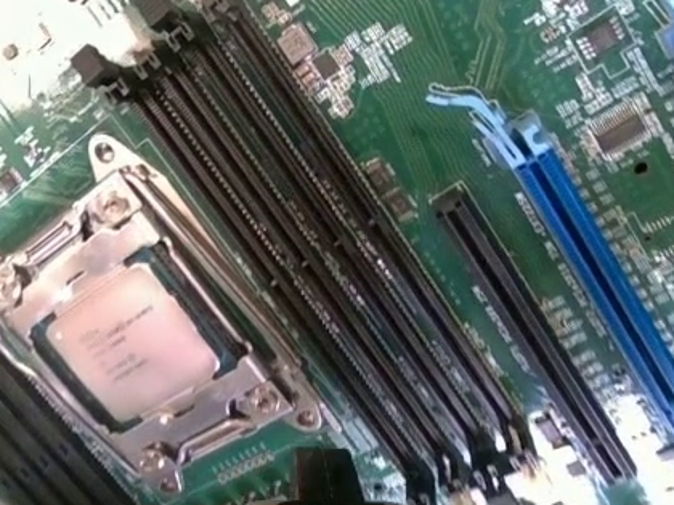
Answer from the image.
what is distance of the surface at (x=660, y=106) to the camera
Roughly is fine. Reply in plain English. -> That's 6 inches.
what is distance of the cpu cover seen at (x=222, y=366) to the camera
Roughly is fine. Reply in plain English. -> That's 7 inches.
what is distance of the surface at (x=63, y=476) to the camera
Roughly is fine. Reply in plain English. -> That's 8 inches.
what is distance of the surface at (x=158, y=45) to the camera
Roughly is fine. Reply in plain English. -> That's 6 inches.
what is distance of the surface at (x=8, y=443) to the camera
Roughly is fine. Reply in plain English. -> That's 8 inches.
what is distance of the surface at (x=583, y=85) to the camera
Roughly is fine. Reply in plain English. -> That's 6 inches.
